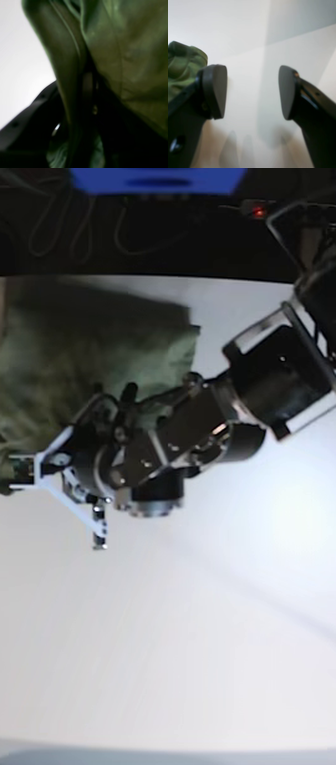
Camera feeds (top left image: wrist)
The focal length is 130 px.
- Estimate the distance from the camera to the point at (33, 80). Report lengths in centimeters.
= 11.7
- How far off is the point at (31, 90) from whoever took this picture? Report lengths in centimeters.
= 12.0
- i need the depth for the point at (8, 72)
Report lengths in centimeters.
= 12.0
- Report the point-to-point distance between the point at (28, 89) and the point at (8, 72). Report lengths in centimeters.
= 2.5
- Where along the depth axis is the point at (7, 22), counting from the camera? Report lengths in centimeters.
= 10.7
